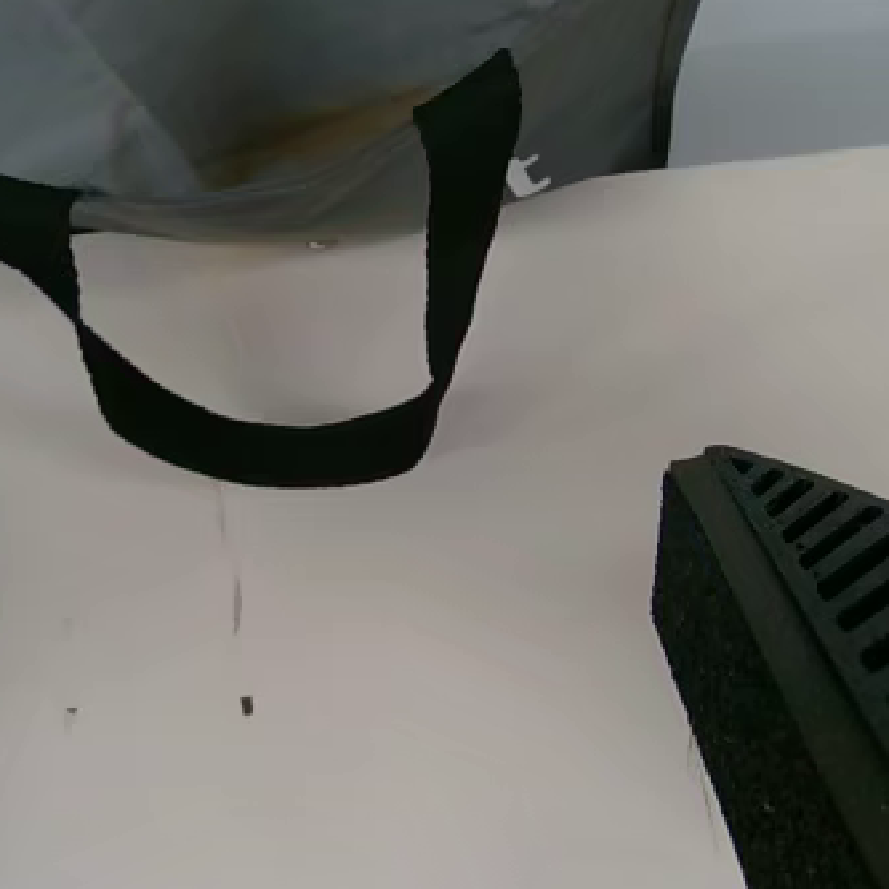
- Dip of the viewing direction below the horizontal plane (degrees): 58
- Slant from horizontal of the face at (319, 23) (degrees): 88
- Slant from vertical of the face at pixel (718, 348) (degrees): 90
